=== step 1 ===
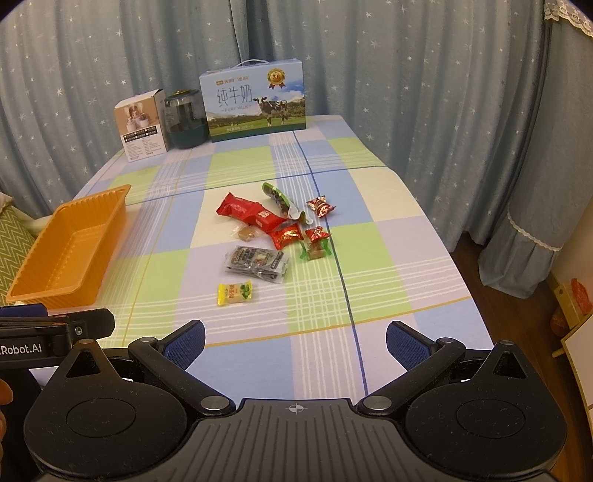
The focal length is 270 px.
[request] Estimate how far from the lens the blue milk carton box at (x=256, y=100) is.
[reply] around 65.9 cm
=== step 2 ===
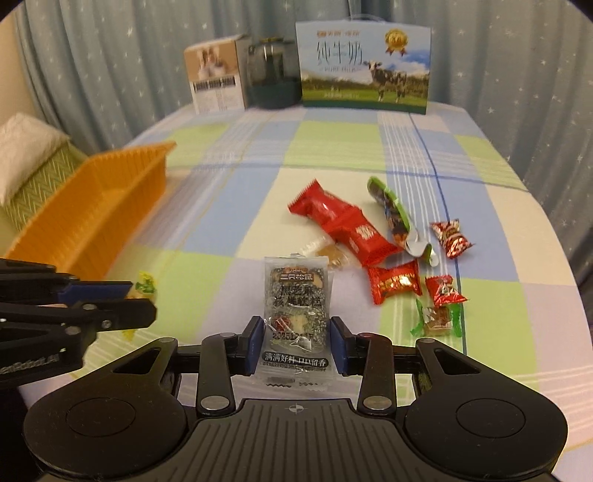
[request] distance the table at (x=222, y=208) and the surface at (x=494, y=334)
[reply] around 32.3 cm
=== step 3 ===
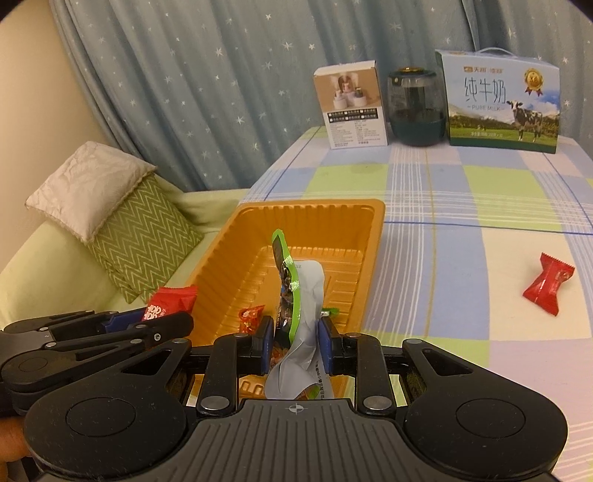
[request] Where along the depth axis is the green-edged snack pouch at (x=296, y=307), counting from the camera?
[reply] around 13.6 cm
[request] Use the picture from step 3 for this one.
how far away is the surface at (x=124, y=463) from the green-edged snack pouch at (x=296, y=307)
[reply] around 10.9 cm
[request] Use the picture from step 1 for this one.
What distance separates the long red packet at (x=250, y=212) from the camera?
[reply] around 43.5 cm
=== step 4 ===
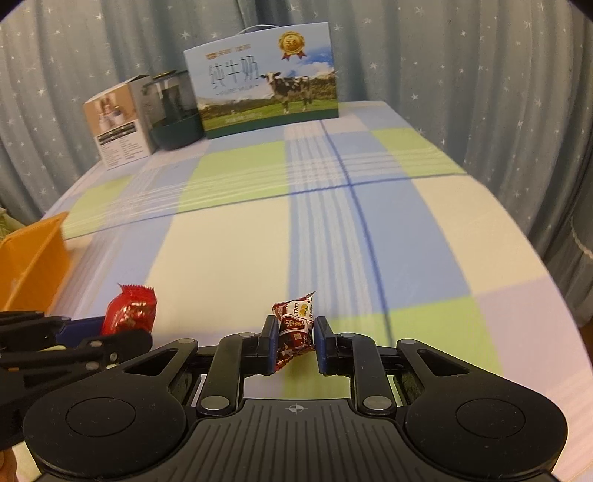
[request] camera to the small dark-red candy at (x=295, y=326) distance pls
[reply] around 14.2 cm
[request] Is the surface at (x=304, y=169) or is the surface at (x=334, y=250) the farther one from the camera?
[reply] the surface at (x=304, y=169)
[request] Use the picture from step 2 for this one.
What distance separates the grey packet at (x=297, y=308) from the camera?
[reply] around 14.2 cm
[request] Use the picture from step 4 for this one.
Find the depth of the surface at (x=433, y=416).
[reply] around 4.9 cm
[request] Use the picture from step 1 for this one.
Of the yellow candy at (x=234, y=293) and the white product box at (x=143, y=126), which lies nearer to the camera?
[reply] the yellow candy
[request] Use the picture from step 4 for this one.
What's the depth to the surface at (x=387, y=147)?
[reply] around 37.8 cm
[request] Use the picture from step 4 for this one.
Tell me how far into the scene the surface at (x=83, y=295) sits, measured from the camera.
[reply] around 24.9 cm
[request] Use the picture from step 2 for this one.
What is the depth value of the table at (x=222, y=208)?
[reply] around 33.2 cm
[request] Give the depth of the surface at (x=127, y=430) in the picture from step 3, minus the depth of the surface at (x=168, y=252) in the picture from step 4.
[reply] -23.7 cm
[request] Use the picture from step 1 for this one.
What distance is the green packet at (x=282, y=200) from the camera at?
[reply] around 44.5 cm
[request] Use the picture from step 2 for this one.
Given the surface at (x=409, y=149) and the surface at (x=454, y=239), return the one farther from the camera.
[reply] the surface at (x=409, y=149)
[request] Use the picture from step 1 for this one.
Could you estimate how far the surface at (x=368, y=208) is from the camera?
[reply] around 46.2 cm
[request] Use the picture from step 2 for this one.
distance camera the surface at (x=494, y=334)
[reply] around 18.6 cm
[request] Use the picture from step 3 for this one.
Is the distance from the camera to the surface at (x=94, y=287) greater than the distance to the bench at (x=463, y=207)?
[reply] yes
